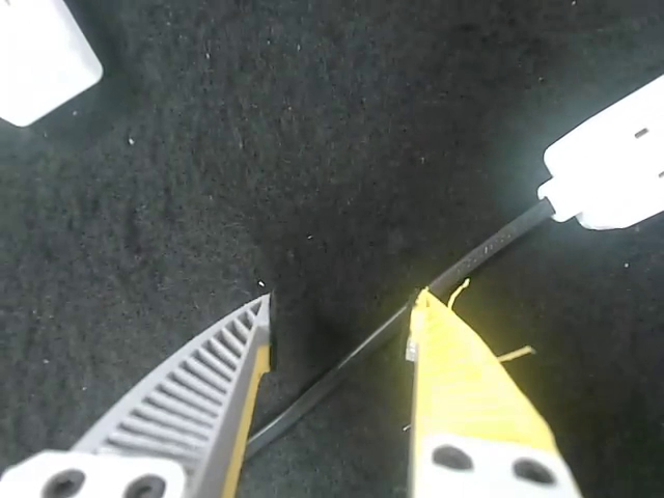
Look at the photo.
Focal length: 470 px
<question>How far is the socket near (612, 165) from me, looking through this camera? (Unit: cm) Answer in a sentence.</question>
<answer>From where the picture was taken, the socket near (612, 165) is about 12.7 centimetres away.</answer>
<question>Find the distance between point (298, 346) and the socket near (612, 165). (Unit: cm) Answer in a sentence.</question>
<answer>The distance separating point (298, 346) and the socket near (612, 165) is roughly 10.0 centimetres.</answer>
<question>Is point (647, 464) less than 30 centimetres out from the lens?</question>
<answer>Yes.</answer>
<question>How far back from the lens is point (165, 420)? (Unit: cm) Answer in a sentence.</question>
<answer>From the viewpoint of this photo, point (165, 420) is 8.0 centimetres away.</answer>
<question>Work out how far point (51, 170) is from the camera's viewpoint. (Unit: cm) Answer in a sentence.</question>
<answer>The camera sees point (51, 170) at a depth of 14.0 centimetres.</answer>
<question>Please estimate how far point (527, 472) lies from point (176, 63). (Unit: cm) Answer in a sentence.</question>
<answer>Point (527, 472) and point (176, 63) sit about 13.5 centimetres from each other.</answer>
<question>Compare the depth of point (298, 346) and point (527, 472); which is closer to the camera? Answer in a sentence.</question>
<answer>Comparing point (298, 346) with point (527, 472), the nearer to the camera is point (527, 472).</answer>
